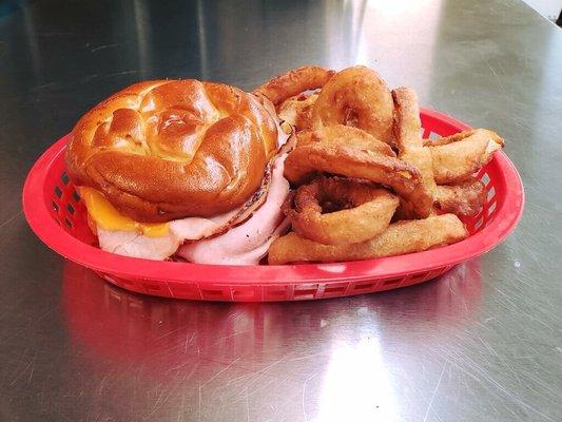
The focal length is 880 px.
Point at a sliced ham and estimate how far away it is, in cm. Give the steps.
Position in the image: (247, 232)
Endpoints: (200, 263), (288, 192)
Size in the image = sqrt((288 - 200)^2 + (263 - 192)^2) = 113 px
Real size ≈ 5.9 cm
Depth = focal length * real size / size in the image = 880 * 5.9 / 113 = 45.9 cm
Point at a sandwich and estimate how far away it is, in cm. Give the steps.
Position in the image: (181, 172)
Endpoints: (68, 153), (287, 191)
Size in the image = sqrt((287 - 68)^2 + (191 - 153)^2) = 222 px
Real size ≈ 11.4 cm
Depth = focal length * real size / size in the image = 880 * 11.4 / 222 = 45.2 cm
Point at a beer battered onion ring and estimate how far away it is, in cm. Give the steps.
Position in the image: (373, 246)
Endpoints: (268, 256), (466, 231)
Size in the image = sqrt((466 - 268)^2 + (256 - 231)^2) = 200 px
Real size ≈ 10.0 cm
Depth = focal length * real size / size in the image = 880 * 10.0 / 200 = 44.0 cm
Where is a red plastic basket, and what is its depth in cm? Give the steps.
Position in the image: (264, 283)
Endpoints: (49, 245), (512, 228)
Size in the image = sqrt((512 - 49)^2 + (245 - 228)^2) = 463 px
Real size ≈ 23.2 cm
Depth = focal length * real size / size in the image = 880 * 23.2 / 463 = 44.1 cm
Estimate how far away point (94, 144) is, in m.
0.452
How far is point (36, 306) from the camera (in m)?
0.465
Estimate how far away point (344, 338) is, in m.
0.442
